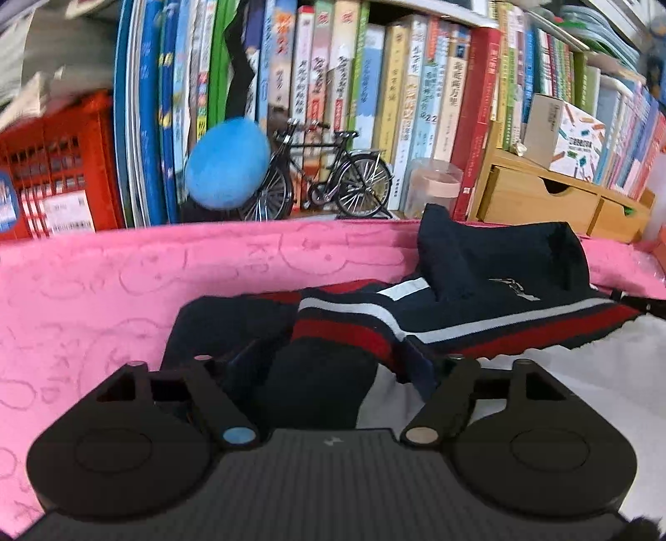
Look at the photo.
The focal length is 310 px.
Can you tell how far the surface at (90, 294) is from the camera?

roughly 0.172 m

Let me check the distance from the surface at (250, 266) to the surface at (219, 95).

roughly 0.144 m

If I'm looking through this camera, how far away is the surface at (250, 100)?

roughly 0.230 m

From where the camera is, is the surface at (250, 266) the more distant one compared to the surface at (554, 125)? (Y/N)

N

